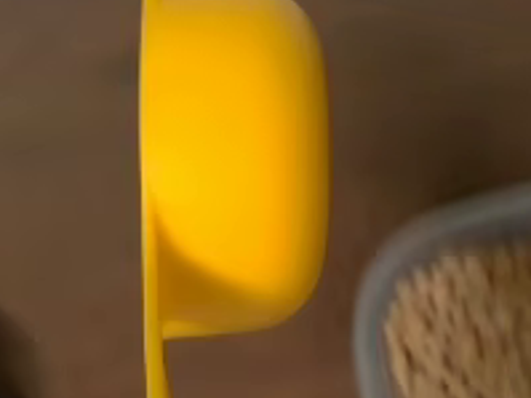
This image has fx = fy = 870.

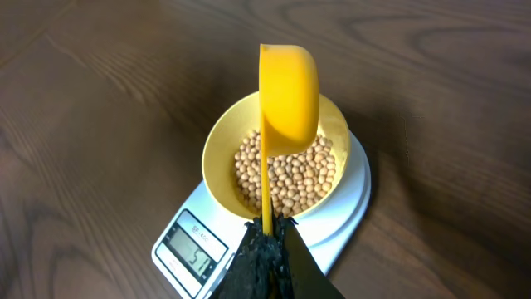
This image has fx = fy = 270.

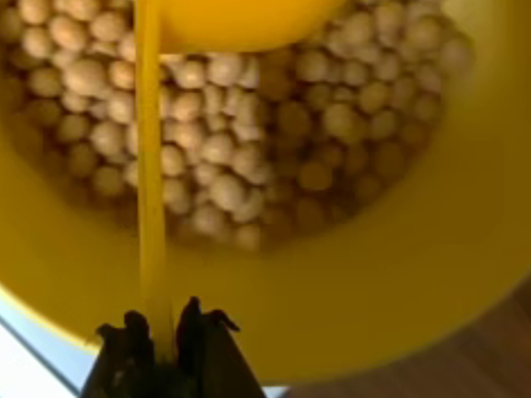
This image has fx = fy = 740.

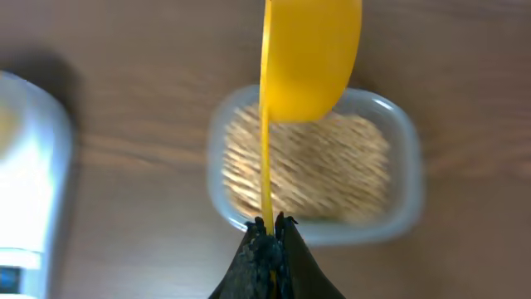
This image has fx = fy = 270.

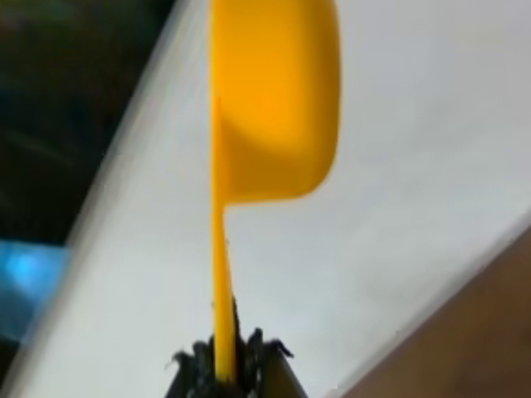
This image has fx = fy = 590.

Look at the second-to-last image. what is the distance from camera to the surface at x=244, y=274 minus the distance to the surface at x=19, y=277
About -16.9 centimetres
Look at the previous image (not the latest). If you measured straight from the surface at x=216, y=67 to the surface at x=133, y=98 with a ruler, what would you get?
About 9.4 centimetres
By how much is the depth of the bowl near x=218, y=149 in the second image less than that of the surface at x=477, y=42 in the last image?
24.5 centimetres
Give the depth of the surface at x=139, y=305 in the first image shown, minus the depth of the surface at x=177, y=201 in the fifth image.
-19.7 centimetres
